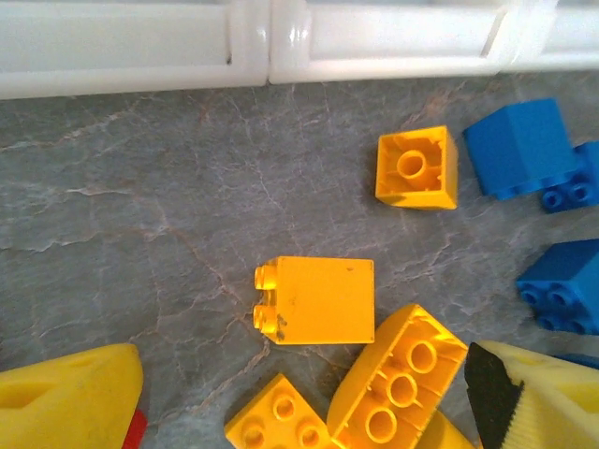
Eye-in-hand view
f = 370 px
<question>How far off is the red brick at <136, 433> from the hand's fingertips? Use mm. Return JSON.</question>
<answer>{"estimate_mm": 81}</answer>
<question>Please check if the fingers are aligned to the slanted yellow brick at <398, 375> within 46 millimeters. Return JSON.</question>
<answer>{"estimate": false}</answer>
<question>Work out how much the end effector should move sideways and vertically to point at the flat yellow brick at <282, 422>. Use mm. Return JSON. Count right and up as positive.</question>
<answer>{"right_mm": -7, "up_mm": -63}</answer>
